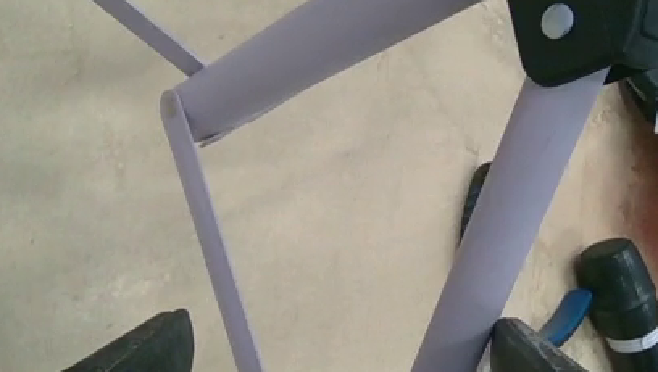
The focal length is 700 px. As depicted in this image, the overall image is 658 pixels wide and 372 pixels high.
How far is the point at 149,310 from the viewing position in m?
0.272

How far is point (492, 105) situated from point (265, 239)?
0.672 feet

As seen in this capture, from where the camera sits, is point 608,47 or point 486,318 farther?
point 486,318

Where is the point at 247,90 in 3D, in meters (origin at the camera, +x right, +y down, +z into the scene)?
(-0.020, -0.024, 0.178)

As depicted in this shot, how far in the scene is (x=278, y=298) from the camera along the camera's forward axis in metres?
0.310

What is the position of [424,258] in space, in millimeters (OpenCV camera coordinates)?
(53, 40, 377)

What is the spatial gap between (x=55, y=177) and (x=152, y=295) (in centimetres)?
5.7

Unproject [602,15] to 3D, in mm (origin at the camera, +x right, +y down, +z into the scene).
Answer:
(46, -29, 115)

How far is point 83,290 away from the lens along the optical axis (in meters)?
0.258

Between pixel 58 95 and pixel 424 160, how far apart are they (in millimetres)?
201

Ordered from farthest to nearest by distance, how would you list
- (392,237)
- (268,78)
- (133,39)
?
1. (392,237)
2. (133,39)
3. (268,78)

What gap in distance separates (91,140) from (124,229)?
1.42 inches

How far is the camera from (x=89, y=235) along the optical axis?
10.37 inches

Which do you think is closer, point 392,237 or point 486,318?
point 486,318

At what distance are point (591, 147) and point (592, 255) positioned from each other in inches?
4.12

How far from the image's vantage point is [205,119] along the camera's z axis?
0.625ft

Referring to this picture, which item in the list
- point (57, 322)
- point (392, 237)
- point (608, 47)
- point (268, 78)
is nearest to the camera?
point (608, 47)

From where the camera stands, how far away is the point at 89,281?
0.260 m

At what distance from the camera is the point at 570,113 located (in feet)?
0.416

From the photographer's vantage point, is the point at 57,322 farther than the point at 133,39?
No

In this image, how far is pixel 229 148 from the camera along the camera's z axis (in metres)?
0.312

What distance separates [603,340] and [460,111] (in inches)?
7.67

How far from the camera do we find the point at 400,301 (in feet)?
1.174
